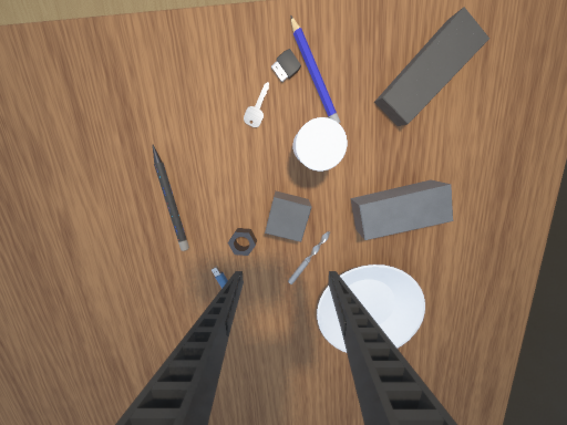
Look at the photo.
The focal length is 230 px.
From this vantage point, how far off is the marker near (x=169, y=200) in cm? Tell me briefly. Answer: From where the picture was taken, the marker near (x=169, y=200) is about 29.9 cm away.
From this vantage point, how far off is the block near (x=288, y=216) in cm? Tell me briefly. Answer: From where the picture was taken, the block near (x=288, y=216) is about 26.8 cm away.
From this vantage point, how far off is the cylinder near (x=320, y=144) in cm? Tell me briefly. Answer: From where the picture was taken, the cylinder near (x=320, y=144) is about 20.7 cm away.
